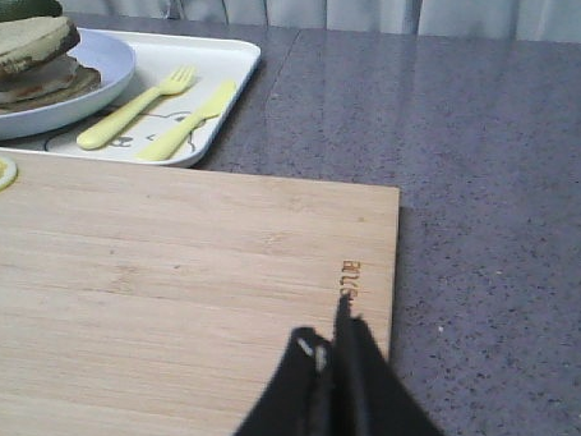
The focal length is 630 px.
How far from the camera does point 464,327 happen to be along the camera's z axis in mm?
333

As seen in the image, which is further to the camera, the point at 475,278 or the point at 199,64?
the point at 199,64

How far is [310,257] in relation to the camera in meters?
0.356

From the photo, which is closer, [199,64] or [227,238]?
[227,238]

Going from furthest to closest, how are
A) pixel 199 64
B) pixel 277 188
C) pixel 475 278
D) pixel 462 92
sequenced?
pixel 199 64, pixel 462 92, pixel 277 188, pixel 475 278

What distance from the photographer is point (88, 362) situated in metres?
0.295

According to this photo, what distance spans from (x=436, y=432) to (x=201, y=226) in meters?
0.312

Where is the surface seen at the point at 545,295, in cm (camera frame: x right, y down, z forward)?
(14.5, 4.4, 35.3)

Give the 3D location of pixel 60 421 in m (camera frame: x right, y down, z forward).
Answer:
(-0.095, 0.084, 0.269)

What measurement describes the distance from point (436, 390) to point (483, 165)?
229 mm

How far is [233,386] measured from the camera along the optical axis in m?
0.282

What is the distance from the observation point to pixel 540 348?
0.321 m

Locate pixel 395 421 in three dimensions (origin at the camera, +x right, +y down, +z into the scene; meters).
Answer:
(0.013, 0.026, 0.081)

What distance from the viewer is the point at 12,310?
324mm

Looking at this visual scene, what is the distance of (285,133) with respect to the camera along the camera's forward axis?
52.1 cm

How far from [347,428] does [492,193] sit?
0.384 m

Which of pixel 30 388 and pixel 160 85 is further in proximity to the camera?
pixel 160 85

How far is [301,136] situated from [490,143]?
155 mm

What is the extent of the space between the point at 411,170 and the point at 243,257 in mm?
174

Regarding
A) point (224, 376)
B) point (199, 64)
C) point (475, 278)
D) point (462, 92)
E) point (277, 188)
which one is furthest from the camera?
point (199, 64)

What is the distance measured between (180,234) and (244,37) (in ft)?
1.333

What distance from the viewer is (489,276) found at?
14.46 inches

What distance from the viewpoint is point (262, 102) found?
22.52 inches
